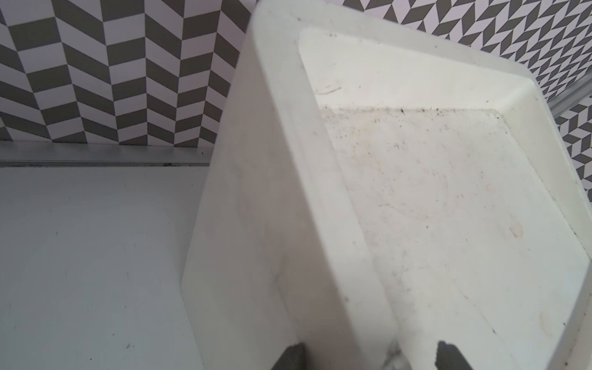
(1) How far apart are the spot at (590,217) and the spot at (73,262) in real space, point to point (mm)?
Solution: 451 mm
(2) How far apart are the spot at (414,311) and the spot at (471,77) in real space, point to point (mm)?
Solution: 146 mm
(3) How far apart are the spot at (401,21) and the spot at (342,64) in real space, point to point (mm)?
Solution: 242 mm
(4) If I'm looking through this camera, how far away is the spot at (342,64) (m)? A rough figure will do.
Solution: 0.13 m
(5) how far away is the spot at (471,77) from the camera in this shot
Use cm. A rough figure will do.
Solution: 17 cm
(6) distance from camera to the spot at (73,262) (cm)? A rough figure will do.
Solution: 30 cm
